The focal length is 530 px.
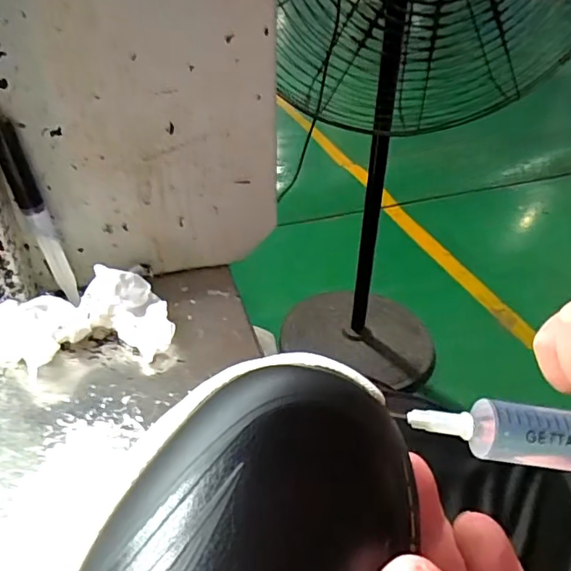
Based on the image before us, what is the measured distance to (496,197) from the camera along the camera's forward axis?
2.241 m

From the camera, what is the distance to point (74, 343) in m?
0.375

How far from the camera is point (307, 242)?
1.917 meters

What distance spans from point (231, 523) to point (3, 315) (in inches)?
12.74

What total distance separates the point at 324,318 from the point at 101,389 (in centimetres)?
119.7

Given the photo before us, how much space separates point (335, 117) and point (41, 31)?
69.8 centimetres

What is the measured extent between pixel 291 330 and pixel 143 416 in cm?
116.0

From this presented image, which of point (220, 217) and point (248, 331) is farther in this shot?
point (220, 217)

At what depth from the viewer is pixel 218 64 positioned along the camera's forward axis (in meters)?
0.364

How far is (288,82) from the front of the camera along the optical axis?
936mm

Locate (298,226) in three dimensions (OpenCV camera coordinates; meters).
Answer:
(0.047, -0.220, 1.970)

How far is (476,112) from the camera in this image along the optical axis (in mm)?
997

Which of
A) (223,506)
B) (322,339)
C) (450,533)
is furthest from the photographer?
(322,339)

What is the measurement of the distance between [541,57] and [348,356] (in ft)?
2.591

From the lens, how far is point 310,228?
1.966 metres

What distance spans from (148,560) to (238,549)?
1.8cm

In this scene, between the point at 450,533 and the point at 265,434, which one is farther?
the point at 450,533

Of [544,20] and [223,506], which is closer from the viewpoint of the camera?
[223,506]

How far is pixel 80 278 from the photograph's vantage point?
1.400 ft

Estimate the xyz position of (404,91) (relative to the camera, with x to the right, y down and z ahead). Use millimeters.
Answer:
(216, -352, 960)

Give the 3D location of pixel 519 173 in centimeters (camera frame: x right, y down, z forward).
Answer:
(104.4, -49.9, 236.0)

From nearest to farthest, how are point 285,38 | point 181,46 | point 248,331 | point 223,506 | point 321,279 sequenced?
point 223,506
point 181,46
point 248,331
point 285,38
point 321,279

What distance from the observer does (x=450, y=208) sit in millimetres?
2147
